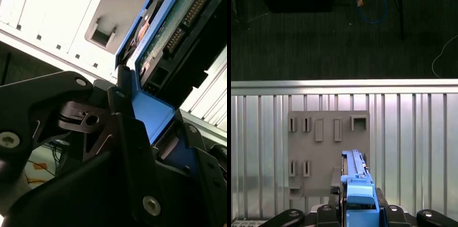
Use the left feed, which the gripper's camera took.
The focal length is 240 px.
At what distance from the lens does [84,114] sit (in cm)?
11.0

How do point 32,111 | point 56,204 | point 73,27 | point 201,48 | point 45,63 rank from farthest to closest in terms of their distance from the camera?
point 45,63
point 73,27
point 201,48
point 32,111
point 56,204

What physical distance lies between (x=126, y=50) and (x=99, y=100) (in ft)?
0.395

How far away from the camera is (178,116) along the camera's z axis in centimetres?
13.8

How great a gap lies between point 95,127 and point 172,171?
0.135ft

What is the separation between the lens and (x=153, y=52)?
143 millimetres

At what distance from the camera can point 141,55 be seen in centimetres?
16.2

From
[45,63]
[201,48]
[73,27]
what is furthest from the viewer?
[45,63]

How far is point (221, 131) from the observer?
0.559 metres

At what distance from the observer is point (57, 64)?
482 millimetres

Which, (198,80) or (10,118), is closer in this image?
(10,118)

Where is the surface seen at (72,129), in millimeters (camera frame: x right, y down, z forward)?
(-19, 7, 109)

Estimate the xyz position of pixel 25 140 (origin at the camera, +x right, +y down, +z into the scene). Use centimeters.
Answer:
(-2.6, 0.8, 7.2)

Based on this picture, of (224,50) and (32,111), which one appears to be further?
(224,50)

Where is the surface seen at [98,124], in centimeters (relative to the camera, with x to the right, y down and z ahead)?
(-0.7, 0.5, 11.4)

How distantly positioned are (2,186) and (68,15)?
420 millimetres

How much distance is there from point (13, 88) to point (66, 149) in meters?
1.274

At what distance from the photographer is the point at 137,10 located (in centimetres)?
41.6

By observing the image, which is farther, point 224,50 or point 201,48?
point 224,50

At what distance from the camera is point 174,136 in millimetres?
128

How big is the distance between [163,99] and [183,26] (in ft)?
0.136

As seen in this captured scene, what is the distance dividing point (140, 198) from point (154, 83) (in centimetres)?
7.9

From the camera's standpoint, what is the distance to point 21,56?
4.323 feet
